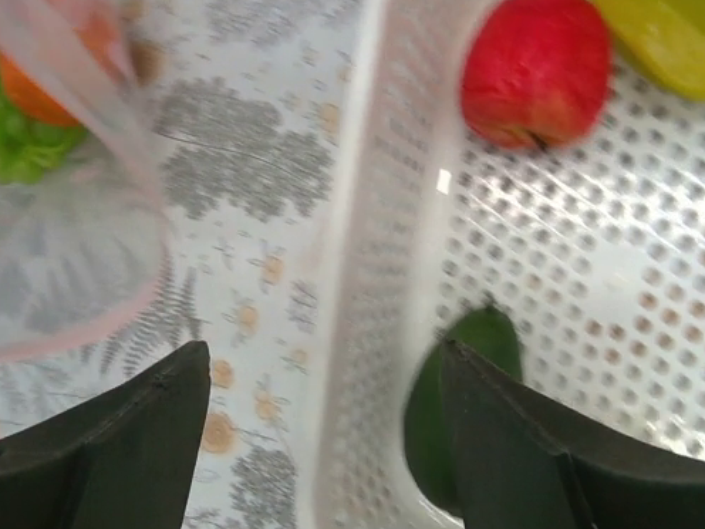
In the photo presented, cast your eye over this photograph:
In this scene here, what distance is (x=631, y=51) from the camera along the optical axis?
244 mm

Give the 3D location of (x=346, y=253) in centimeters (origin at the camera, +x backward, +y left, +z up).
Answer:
(-23.7, 0.3, 0.4)

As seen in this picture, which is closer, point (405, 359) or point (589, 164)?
point (589, 164)

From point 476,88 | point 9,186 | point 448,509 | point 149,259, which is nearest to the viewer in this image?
point 476,88

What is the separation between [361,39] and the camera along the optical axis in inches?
9.11

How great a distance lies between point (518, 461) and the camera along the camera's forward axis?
88 mm

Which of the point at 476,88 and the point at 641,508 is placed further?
the point at 476,88

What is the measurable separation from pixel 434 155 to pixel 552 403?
0.216 metres

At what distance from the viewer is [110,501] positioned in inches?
3.16

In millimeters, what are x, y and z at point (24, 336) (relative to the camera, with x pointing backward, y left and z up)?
(-408, 248, -54)

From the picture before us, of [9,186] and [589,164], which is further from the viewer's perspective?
[9,186]

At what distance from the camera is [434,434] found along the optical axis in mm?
252

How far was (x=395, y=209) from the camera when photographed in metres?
0.275

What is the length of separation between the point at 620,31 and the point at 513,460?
0.217m

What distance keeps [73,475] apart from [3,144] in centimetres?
36.5

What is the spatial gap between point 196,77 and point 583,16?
23.1 cm

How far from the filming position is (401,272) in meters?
0.297

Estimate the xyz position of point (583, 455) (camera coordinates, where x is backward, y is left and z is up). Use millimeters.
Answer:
(-75, -31, -26)

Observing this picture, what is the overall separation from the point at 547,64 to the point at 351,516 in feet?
0.717

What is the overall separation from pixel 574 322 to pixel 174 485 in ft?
0.746

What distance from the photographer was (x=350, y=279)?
0.804 ft

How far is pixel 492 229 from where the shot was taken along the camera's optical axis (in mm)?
297

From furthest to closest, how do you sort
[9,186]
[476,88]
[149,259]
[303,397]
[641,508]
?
[9,186], [149,259], [303,397], [476,88], [641,508]
